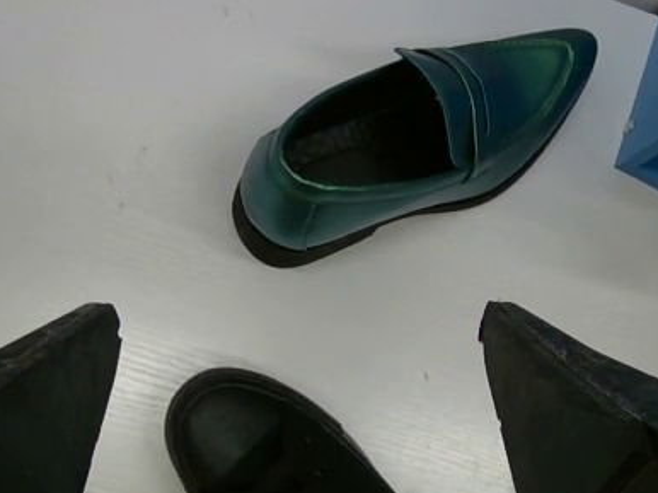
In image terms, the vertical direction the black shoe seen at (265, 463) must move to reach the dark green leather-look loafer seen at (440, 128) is up.
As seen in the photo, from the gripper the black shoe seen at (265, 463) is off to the left.
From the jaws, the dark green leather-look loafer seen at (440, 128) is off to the right as seen in the photo.
